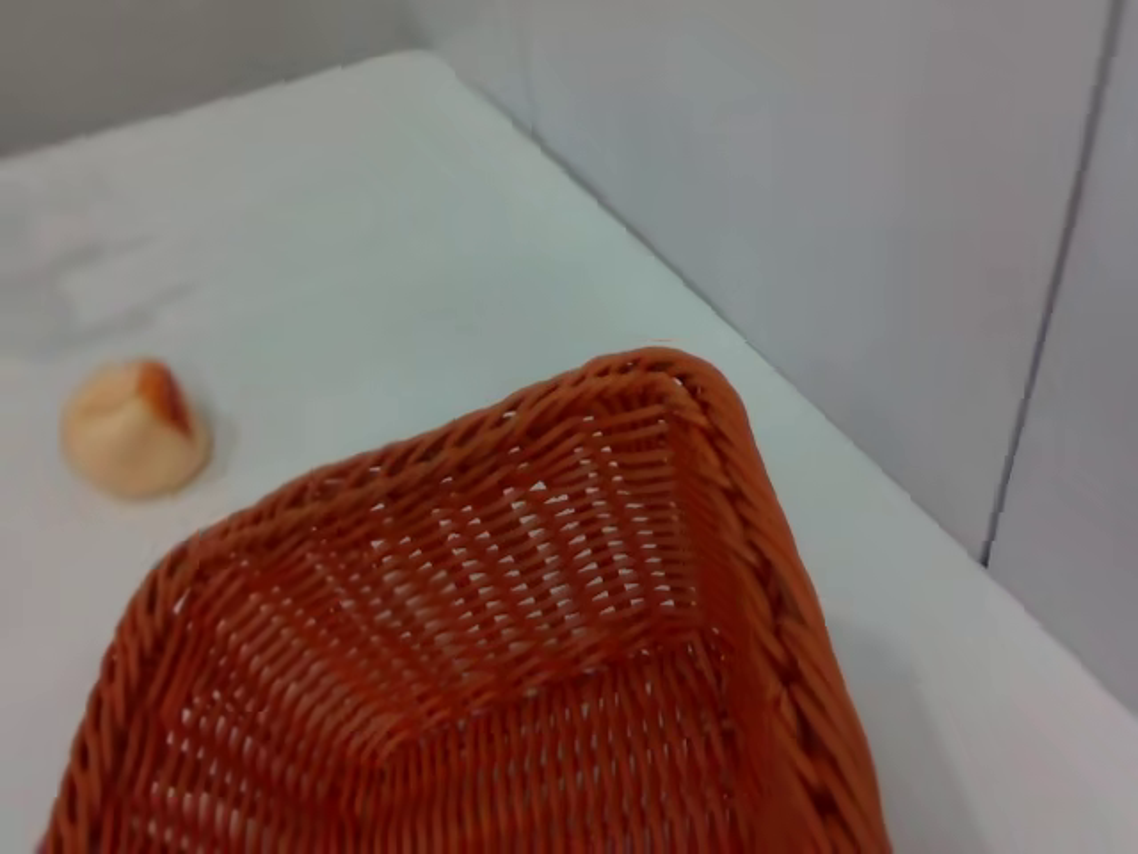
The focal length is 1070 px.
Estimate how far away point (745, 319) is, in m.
0.490
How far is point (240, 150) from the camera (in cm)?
68.7
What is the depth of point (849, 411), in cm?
43.7
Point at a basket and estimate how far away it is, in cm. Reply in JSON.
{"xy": [498, 676], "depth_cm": 36.0}
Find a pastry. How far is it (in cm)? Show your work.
Pixel: (128, 429)
Endpoints: (91, 377), (172, 492)
Size in the image = √((172 − 91)² + (492 − 377)²) = 141 px
Actual size ≈ 5.6 cm
Distance = focal length × actual size ÷ size in the image = 1070 × 5.6 ÷ 141 = 42.5 cm
